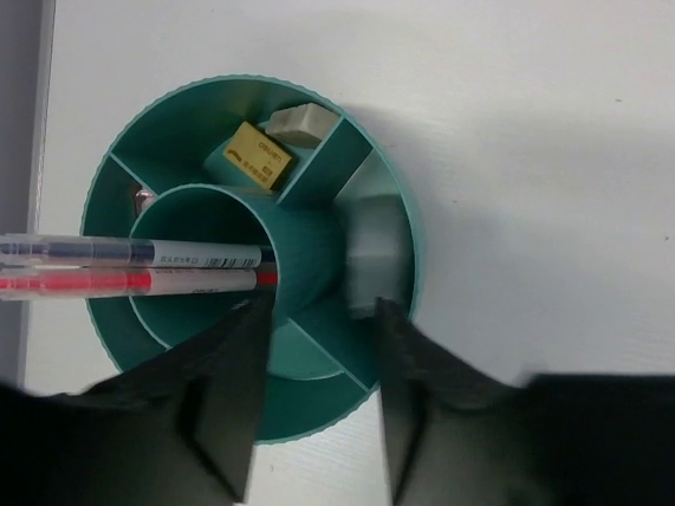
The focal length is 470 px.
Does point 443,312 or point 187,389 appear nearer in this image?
point 187,389

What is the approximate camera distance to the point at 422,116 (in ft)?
0.832

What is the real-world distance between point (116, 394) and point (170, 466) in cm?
1.4

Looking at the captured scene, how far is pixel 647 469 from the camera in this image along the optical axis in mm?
30

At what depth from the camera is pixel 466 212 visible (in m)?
0.251

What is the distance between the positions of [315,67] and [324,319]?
152 mm

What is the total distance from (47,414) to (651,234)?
26.3cm

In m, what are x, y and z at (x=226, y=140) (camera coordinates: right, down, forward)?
(-0.060, -0.061, 0.251)

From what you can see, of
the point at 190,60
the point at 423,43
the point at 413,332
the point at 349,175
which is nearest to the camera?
the point at 413,332

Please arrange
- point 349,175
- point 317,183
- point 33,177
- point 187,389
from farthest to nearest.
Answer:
1. point 33,177
2. point 349,175
3. point 317,183
4. point 187,389

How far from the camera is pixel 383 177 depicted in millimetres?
231

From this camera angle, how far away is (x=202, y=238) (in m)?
0.202

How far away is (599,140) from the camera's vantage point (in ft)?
0.761

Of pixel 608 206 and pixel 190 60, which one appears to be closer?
pixel 608 206

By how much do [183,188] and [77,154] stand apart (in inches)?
8.00

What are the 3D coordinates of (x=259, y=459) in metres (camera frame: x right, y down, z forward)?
(-0.050, 0.132, 0.295)

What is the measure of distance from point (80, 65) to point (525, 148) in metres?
0.286

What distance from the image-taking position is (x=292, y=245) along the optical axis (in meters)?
0.172

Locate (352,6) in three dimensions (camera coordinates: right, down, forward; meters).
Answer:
(0.009, -0.138, 0.259)

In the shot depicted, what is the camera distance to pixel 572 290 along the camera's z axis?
0.789ft

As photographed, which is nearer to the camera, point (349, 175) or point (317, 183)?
point (317, 183)

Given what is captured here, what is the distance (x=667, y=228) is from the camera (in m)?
0.227

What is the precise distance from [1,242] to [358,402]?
0.129m
